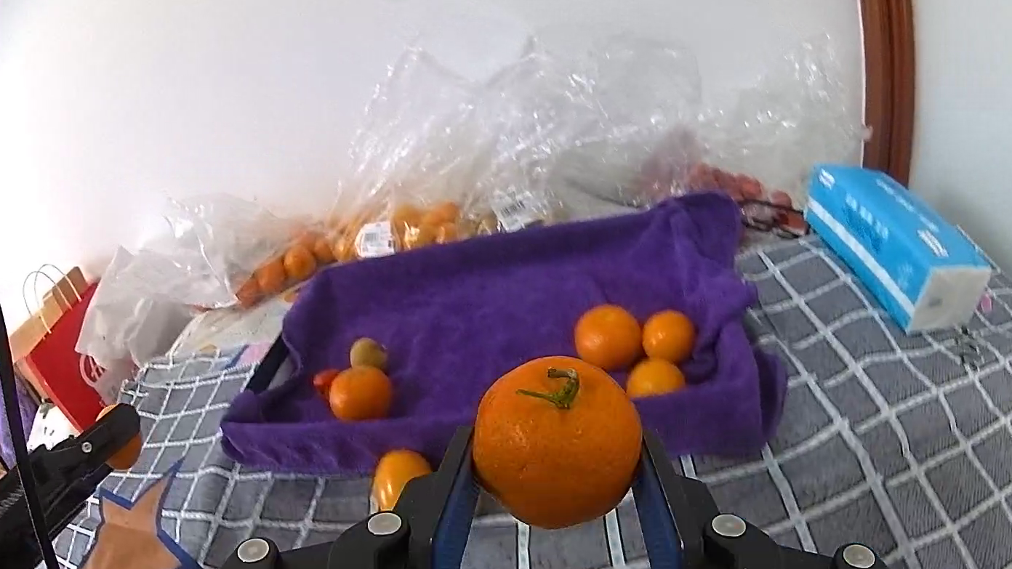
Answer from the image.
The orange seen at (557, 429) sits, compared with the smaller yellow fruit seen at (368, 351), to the right in the photo.
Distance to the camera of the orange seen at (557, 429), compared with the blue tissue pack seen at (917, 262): closer.
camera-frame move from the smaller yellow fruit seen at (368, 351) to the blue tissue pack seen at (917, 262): 35.6cm to the right, 5.7cm up and 7.7cm back
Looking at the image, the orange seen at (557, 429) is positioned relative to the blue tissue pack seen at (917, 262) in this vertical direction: down.
